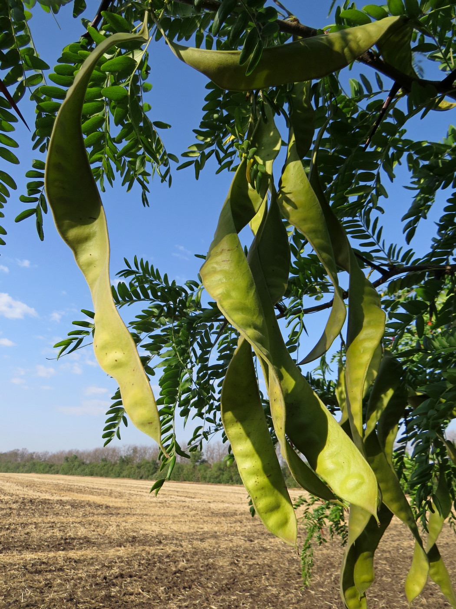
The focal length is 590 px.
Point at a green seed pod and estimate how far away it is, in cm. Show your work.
Position in the image: (93, 243)
Endpoints: (87, 58), (160, 444)
Apparent size = sqrt((160 - 87)^2 + (444 - 58)^2) = 393 px
Actual size: about 23.0 cm
Distance = focal length * actual size / apparent size = 590 * 23.0 / 393 = 34.5 cm
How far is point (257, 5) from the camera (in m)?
0.375
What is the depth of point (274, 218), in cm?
39.8
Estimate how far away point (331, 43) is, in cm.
37.0
